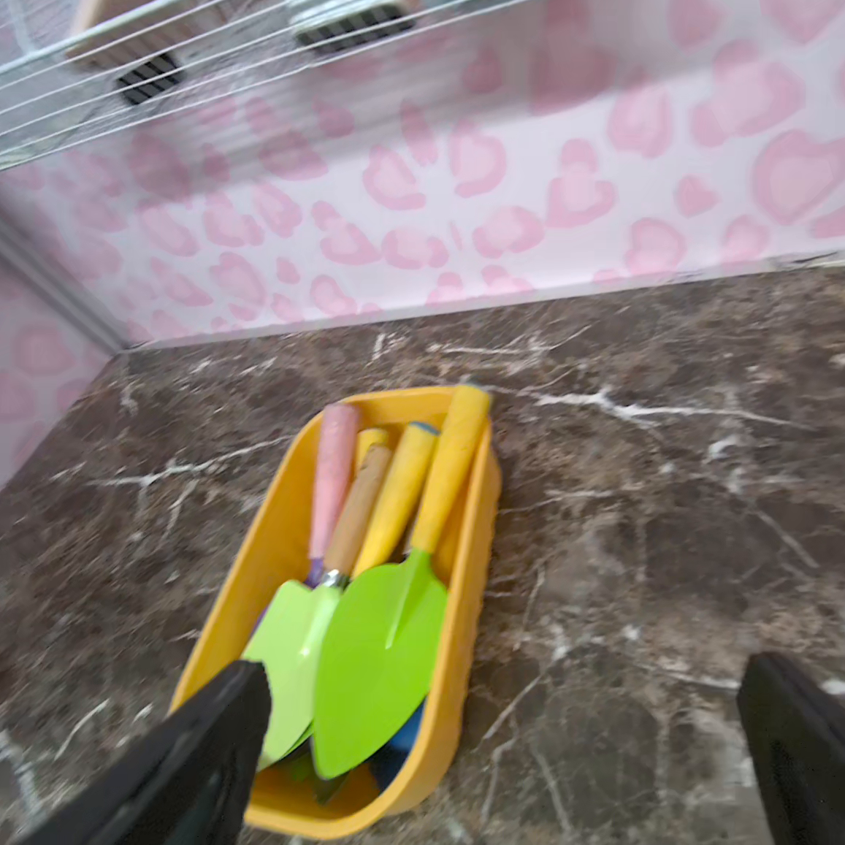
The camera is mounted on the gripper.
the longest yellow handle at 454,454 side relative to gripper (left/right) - Left
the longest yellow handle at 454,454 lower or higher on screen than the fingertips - Higher
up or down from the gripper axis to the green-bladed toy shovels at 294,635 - Down
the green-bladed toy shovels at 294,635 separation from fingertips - 26 centimetres
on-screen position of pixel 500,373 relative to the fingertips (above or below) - Above
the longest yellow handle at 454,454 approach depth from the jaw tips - 20 centimetres
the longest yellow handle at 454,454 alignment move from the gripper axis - 3 centimetres left, then 8 centimetres down
